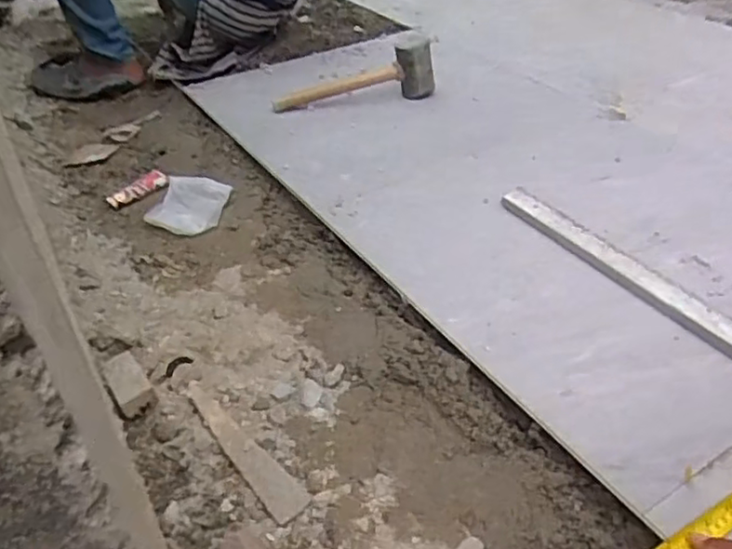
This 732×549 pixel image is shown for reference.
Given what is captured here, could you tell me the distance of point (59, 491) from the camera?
0.182 metres

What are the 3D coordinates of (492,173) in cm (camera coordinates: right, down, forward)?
(19.7, -15.7, 100.1)

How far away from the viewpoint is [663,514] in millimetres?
553

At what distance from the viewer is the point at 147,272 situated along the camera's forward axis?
2.887 ft

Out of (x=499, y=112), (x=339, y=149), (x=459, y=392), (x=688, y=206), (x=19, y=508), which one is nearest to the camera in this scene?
(x=19, y=508)

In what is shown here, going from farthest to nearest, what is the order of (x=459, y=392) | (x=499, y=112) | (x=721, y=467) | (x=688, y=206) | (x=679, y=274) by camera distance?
(x=499, y=112), (x=688, y=206), (x=679, y=274), (x=459, y=392), (x=721, y=467)

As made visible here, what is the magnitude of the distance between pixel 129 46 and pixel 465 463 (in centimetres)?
101.6

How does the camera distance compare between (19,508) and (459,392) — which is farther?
(459,392)

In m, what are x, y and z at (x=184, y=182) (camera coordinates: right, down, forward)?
(-0.283, -0.143, 1.014)

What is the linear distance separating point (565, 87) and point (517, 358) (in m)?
0.766

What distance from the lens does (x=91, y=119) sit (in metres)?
1.229

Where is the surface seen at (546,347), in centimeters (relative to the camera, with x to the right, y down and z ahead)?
(19.8, 8.0, 70.7)

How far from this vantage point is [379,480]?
64.3cm

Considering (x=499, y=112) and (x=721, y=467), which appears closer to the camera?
(x=721, y=467)

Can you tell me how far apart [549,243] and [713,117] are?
0.532 meters

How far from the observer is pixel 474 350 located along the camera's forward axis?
0.714 metres

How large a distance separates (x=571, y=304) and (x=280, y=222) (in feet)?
1.438

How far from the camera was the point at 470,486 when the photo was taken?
63.4 centimetres

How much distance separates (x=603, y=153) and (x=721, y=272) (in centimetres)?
32.0

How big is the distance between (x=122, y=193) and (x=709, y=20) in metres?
1.478

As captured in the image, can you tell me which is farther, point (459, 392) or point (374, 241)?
point (374, 241)

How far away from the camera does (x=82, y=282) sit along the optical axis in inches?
32.44

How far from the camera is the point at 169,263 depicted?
2.939ft
